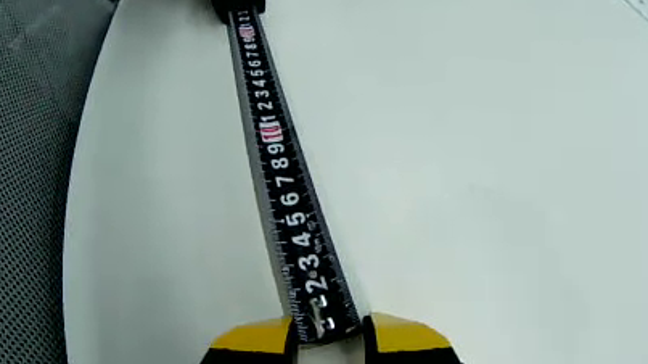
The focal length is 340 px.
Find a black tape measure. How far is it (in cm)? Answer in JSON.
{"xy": [324, 310], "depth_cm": 12.1}
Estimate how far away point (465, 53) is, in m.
0.206
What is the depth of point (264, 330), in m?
0.088
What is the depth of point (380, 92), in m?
0.191
